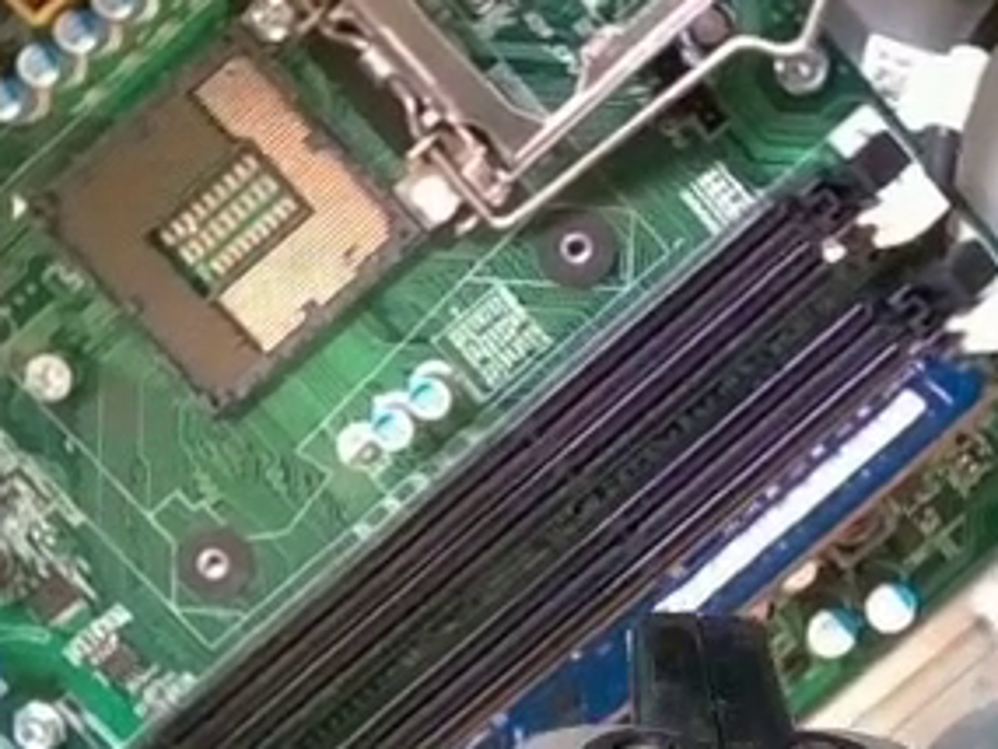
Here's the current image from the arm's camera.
the processor chip seen at (222, 215) physical width ... 40 millimetres
